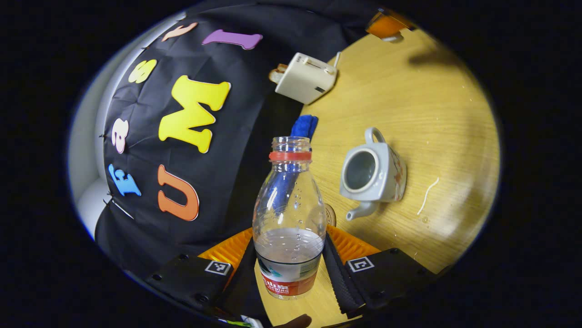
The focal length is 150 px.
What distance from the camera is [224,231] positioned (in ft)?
1.980

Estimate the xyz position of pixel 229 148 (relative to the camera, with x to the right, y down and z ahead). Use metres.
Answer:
(-0.242, -0.075, 0.532)

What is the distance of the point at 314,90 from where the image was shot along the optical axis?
0.402m

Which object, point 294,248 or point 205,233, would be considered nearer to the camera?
point 294,248

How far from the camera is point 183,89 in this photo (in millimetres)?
421

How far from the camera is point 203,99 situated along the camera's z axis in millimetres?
458

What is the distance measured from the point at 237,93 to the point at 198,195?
527 millimetres

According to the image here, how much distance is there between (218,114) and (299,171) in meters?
0.544

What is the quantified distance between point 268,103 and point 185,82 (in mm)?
428

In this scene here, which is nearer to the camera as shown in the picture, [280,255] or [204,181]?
[280,255]

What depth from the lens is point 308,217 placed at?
90 mm

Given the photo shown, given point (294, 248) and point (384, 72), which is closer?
point (294, 248)

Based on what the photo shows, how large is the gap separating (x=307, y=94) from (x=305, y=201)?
455 millimetres

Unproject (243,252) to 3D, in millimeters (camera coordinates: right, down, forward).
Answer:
(-33, 70, 81)

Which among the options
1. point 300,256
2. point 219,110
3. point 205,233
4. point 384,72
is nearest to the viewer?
point 300,256

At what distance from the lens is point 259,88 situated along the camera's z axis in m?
0.487

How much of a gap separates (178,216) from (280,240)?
78.4 centimetres

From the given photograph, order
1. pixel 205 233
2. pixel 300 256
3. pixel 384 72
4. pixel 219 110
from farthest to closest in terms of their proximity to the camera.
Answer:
pixel 205 233 → pixel 219 110 → pixel 384 72 → pixel 300 256

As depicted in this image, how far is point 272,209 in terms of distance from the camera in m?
0.090

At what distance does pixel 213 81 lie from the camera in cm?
44.2

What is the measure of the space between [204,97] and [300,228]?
2.083 ft

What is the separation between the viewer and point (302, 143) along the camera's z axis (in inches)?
3.71

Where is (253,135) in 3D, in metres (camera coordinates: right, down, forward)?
(-0.141, -0.129, 0.534)
